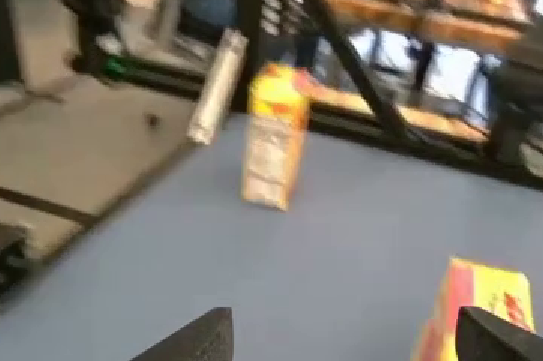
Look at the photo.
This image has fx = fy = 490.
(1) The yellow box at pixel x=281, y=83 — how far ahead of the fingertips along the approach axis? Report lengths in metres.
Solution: Roughly 0.381 m
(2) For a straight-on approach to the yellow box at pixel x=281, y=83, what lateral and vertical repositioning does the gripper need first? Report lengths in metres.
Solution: 0.039 m to the left, 0.041 m up
